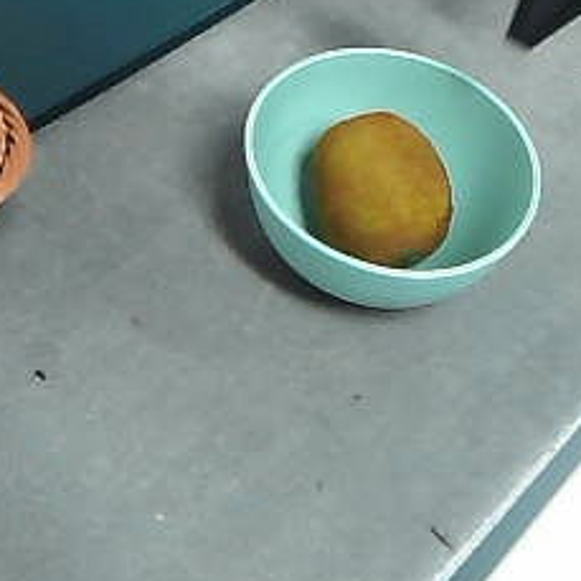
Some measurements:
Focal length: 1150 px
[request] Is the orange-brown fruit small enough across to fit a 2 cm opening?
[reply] no
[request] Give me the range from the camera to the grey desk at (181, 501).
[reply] 41.1 cm
